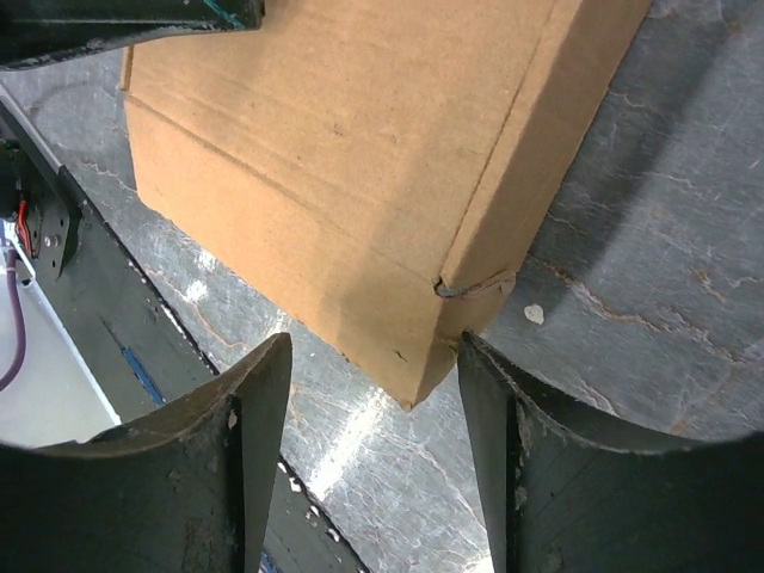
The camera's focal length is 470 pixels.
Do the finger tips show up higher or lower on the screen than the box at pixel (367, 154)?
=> In the image, the finger tips appear lower than the box at pixel (367, 154).
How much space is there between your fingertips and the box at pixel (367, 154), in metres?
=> Looks like 0.059 metres.
